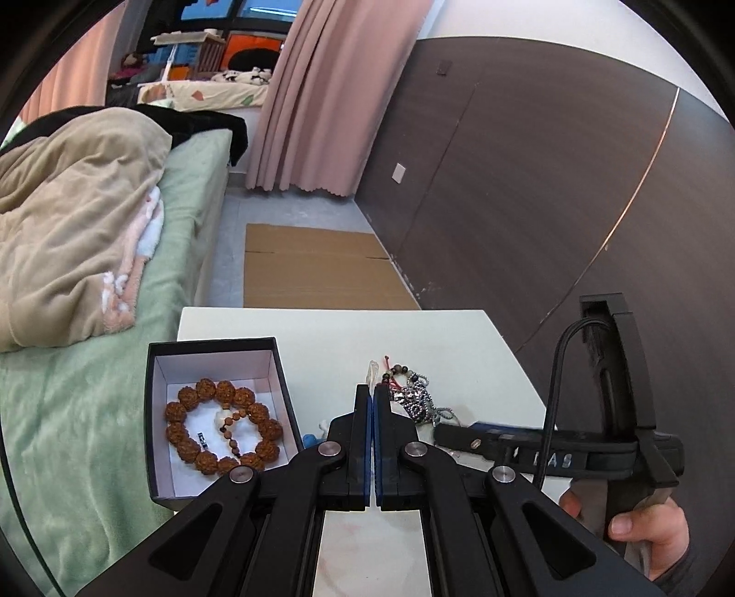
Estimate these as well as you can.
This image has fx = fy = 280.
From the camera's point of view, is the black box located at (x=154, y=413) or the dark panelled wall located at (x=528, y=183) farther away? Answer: the dark panelled wall
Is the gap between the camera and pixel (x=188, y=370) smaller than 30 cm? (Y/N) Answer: Y
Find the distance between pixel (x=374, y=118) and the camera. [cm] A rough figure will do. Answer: approx. 128 cm
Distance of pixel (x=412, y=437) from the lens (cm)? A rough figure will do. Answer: approx. 9 cm
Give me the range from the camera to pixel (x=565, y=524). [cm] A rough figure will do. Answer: approx. 4 cm
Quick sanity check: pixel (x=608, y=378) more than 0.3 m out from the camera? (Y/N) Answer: N
